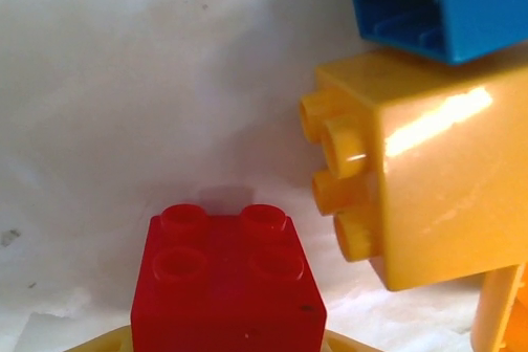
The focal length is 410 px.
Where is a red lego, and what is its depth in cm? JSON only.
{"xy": [229, 312], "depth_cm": 6.5}
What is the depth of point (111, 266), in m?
0.099
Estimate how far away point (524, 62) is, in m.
0.052
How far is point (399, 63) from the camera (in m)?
0.065
